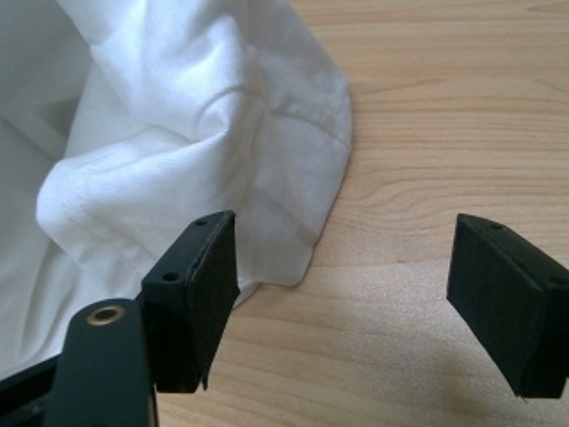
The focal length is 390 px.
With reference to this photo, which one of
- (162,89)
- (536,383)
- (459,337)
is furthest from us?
(459,337)

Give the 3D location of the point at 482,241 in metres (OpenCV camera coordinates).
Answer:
(0.043, 0.006, 0.082)

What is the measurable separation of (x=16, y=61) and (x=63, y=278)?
0.085m

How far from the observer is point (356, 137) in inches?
7.35

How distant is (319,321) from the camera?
14.0cm

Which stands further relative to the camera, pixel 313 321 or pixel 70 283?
pixel 70 283

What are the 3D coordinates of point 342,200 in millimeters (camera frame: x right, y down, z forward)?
(26, -6, 168)

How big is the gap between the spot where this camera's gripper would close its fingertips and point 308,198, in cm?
4.4

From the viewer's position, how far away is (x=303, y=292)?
14.9 cm

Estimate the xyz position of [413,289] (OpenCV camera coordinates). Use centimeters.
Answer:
(4.7, 2.7, 13.6)

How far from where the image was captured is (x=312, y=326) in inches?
5.51

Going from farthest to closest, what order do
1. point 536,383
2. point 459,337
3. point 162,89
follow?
point 459,337 > point 162,89 > point 536,383

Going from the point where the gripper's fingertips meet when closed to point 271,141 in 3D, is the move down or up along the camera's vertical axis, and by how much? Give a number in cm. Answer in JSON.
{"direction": "up", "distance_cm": 3.0}

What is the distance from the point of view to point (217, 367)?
142 mm

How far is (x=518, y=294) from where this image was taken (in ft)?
0.227

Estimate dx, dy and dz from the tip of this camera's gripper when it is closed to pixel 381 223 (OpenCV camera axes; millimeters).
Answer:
(24, -2, 44)

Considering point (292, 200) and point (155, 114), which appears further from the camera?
point (292, 200)

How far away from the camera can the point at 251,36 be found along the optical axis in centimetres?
13.0

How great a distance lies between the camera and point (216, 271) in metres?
0.082

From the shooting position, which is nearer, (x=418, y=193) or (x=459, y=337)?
(x=459, y=337)

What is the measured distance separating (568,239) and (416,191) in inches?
2.23

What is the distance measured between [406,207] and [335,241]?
0.107 feet

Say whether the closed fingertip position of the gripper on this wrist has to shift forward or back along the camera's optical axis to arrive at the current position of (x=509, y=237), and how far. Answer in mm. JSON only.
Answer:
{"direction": "back", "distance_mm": 32}

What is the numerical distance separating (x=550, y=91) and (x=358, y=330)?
0.463ft

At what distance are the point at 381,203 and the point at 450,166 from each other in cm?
3.4

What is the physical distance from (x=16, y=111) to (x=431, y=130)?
0.167m

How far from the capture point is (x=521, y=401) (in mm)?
108
